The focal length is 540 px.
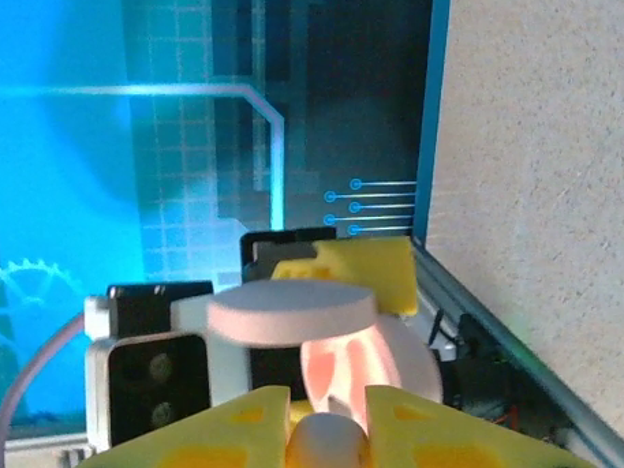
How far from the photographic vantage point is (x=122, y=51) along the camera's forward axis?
2.221 ft

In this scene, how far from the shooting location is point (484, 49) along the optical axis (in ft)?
1.926

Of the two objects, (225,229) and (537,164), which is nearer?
(537,164)

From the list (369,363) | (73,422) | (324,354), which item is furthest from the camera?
(73,422)

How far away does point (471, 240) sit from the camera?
640 mm

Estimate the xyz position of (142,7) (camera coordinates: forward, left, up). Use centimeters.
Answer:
(66.3, 21.4, 28.6)

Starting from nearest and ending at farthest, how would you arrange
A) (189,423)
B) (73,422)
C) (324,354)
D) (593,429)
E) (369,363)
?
(189,423) → (369,363) → (324,354) → (593,429) → (73,422)

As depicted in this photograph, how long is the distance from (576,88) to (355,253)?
370 mm

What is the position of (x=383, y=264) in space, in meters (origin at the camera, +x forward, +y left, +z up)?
(0.165, -0.022, -0.009)

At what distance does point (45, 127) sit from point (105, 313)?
0.580 metres

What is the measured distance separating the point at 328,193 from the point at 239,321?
67.9 cm

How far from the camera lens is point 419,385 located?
13.6 cm

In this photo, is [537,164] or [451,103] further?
[451,103]

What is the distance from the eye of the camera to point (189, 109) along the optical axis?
2.361ft

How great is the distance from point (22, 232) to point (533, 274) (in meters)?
0.650

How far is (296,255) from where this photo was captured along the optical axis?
177 mm

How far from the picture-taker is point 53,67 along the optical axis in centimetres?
66.7

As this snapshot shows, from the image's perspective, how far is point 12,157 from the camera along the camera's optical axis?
0.696m

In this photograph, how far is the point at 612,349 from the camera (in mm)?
421

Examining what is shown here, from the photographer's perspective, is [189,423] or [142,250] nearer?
[189,423]

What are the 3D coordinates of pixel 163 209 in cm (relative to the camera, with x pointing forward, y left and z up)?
(76.1, 21.1, 3.5)

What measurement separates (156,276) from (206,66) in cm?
31.3

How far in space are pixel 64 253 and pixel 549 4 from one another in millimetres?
673
